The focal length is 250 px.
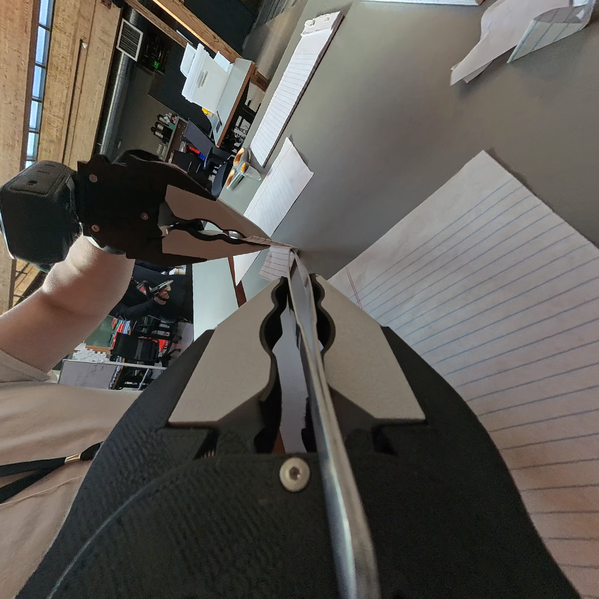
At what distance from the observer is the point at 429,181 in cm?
15.7

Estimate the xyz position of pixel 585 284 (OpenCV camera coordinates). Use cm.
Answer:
(10.6, -0.5, 9.3)

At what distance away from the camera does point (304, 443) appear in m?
0.183

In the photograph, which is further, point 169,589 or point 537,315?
point 537,315

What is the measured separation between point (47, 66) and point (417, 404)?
7858 millimetres

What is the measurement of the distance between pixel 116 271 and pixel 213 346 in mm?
336

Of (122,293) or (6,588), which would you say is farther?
(122,293)

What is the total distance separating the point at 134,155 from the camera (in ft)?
0.665

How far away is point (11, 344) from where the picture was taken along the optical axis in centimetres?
34.1

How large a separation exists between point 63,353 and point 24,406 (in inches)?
3.16

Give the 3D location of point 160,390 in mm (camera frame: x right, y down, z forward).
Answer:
(-40, 26, 72)

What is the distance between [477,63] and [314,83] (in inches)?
9.90

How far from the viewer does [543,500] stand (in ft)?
0.288

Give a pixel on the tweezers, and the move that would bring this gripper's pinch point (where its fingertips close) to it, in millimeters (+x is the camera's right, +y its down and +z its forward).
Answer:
(311, 356), offset (5, 31, -73)

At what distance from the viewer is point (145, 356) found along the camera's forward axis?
4273mm

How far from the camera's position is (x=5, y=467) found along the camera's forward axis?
0.276 m

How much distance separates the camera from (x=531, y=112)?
0.122 meters

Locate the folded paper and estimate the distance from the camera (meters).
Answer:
(275, 262), 0.289 meters

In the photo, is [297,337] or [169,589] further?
[297,337]
